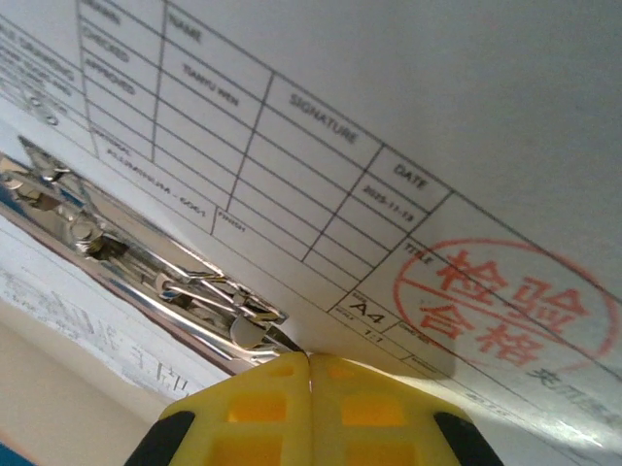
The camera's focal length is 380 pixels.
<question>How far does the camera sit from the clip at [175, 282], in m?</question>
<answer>Approximately 0.096 meters</answer>
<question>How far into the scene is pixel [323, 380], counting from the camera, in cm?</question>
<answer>Approximately 7.4 centimeters</answer>
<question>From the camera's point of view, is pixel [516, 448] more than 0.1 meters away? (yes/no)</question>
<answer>No</answer>
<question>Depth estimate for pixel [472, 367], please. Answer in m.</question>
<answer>Approximately 0.062 meters</answer>
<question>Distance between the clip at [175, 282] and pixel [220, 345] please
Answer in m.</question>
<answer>Approximately 0.029 meters</answer>
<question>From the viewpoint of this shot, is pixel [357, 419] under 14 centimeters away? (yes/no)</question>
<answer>Yes</answer>
